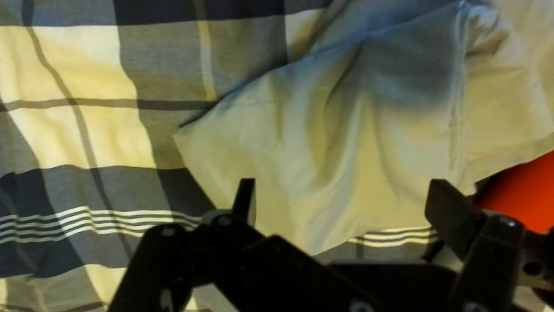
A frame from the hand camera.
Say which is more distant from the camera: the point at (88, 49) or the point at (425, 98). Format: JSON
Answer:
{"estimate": "point at (88, 49)"}
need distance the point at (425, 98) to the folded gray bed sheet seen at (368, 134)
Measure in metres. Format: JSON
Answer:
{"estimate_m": 0.049}
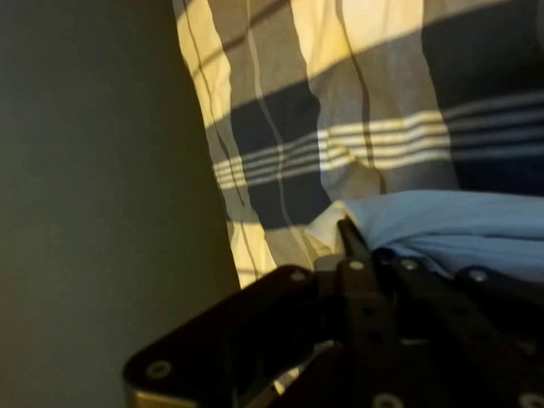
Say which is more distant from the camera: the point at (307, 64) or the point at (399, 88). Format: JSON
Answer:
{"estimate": "point at (307, 64)"}
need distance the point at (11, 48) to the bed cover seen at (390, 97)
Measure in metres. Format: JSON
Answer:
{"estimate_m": 1.396}
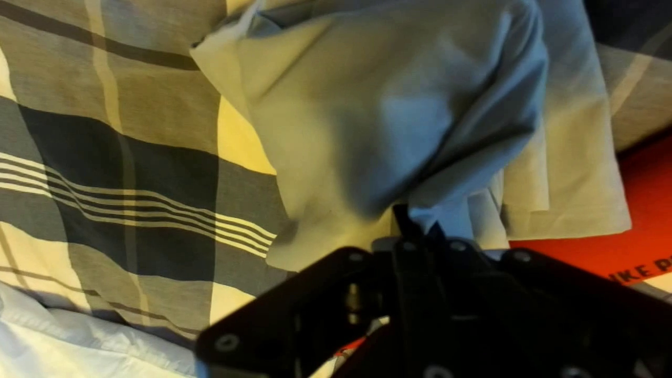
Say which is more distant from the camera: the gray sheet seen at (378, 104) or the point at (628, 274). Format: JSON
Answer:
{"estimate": "point at (628, 274)"}
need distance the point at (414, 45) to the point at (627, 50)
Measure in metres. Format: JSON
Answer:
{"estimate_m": 0.121}
